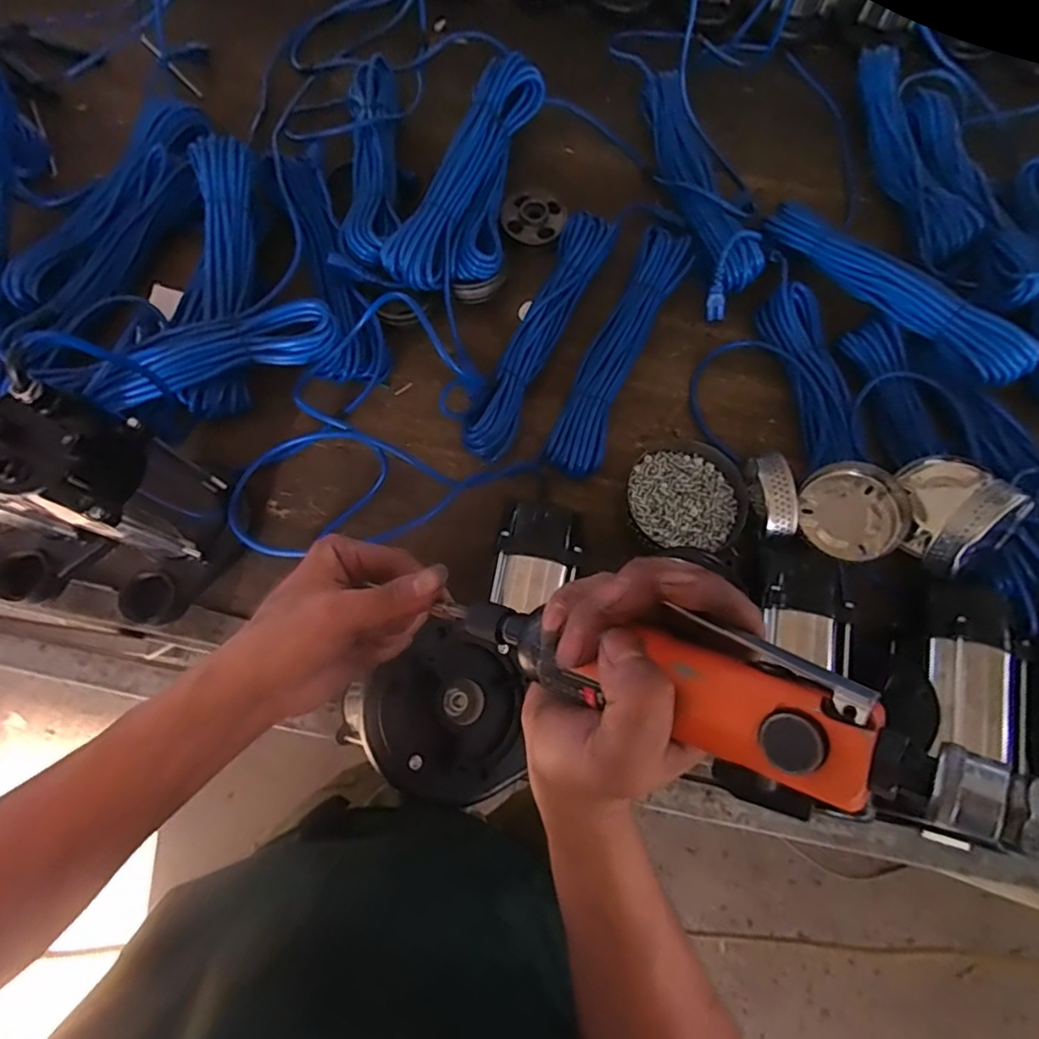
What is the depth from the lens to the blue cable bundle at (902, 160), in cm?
78.5
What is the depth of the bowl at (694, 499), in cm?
66.1
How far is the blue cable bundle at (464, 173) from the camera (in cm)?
71.8
